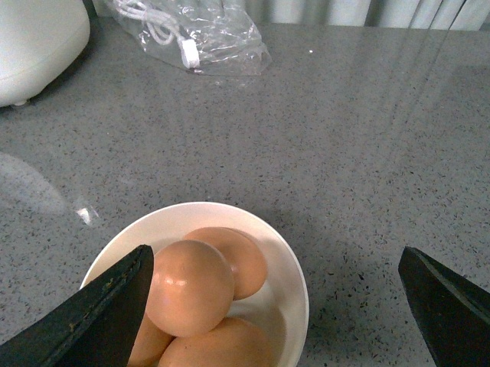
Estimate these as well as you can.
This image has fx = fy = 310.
TCP correction for the bowl @ (290, 267) (millimeters; positive means right and down)	[17, 52]
horizontal and vertical fingertip correction for the top egg @ (190, 287) (millimeters; count right and down as positive)	[-31, 29]
fingertip plane to the bowl @ (290, 267) (millimeters)	47
